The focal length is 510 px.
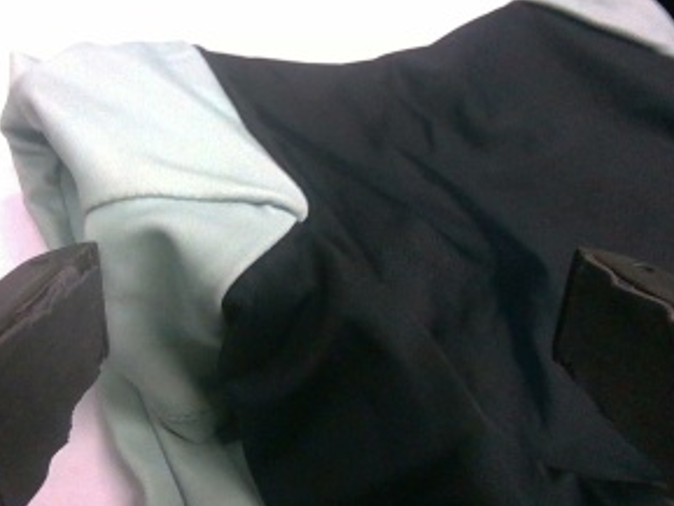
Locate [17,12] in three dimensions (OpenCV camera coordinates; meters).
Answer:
(-0.150, -0.113, 0.221)

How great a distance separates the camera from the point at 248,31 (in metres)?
0.27

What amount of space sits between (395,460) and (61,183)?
0.378ft

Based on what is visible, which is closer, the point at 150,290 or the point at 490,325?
the point at 150,290

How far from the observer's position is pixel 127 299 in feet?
0.36

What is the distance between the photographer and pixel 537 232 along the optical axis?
0.677 ft

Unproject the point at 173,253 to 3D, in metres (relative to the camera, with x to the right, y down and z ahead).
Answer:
(-0.035, 0.000, 0.105)

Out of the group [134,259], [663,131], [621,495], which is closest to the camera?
[134,259]

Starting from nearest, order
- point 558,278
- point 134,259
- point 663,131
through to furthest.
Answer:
point 134,259, point 558,278, point 663,131

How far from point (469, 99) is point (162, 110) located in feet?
0.51

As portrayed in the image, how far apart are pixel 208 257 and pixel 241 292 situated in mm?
10

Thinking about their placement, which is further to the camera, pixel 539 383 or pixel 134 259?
pixel 539 383

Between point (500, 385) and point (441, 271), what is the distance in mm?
43

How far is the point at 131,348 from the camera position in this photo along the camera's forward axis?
11.4cm

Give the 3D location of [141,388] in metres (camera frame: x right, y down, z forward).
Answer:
(-0.048, 0.033, 0.120)

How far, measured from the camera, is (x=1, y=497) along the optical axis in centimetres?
5.9

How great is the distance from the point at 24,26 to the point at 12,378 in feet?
0.72

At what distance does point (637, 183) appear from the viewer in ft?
0.77

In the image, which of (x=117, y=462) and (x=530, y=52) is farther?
(x=530, y=52)

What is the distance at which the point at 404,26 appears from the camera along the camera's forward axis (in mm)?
331

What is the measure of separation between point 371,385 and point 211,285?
0.04 m

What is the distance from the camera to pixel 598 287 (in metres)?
0.09

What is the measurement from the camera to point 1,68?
19.4cm
